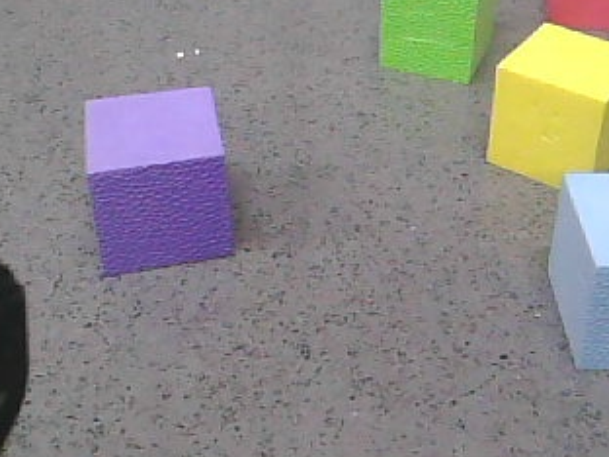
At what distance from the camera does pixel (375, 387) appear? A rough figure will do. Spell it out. Forty centimetres
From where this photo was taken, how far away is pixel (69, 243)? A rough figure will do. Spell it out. Forty-eight centimetres
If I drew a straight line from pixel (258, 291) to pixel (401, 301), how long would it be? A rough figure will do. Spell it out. Seven centimetres
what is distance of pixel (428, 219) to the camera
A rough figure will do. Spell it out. Forty-eight centimetres
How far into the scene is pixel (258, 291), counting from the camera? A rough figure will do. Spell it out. Forty-five centimetres
